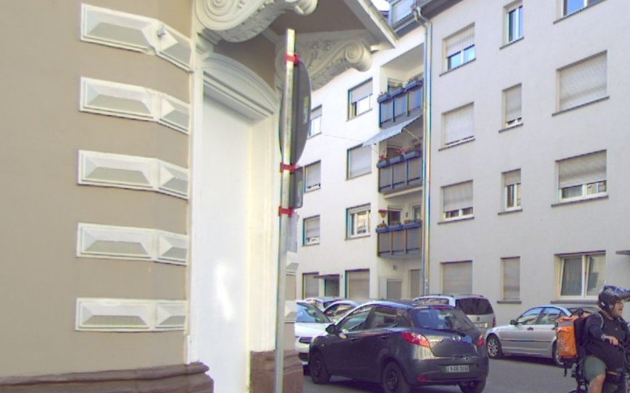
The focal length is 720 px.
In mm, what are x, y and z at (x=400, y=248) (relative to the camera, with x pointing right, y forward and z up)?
(3548, 29702, -2025)

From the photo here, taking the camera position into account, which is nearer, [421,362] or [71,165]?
[71,165]

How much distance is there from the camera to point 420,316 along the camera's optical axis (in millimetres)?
11762

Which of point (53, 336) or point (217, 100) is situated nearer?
point (53, 336)

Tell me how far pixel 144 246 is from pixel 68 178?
717 mm

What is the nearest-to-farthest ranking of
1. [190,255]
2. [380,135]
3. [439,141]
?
[190,255] < [439,141] < [380,135]

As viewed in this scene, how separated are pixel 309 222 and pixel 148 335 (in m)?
32.9

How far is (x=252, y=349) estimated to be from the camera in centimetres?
786

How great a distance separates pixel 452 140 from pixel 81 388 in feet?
72.4

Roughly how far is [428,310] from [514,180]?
14.3 meters

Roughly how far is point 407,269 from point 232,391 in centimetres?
2481

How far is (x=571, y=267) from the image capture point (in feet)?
68.2

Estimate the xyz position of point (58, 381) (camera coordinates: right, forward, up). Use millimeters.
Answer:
(-1862, 5639, -1334)

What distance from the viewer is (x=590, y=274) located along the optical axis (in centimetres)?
1990

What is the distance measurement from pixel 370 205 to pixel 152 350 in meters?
26.5

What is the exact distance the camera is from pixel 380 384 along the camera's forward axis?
1068cm

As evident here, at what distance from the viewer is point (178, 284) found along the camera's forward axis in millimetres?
6435

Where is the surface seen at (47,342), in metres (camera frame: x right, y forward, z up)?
(-1.95, 5.71, -1.06)

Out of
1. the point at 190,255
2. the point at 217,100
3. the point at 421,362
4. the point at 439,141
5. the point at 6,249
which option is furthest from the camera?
the point at 439,141

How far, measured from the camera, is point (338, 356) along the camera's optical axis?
1202cm

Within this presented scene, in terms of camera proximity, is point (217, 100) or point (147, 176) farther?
point (217, 100)

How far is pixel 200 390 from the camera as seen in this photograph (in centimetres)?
638

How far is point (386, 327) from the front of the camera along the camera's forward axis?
10.8 metres
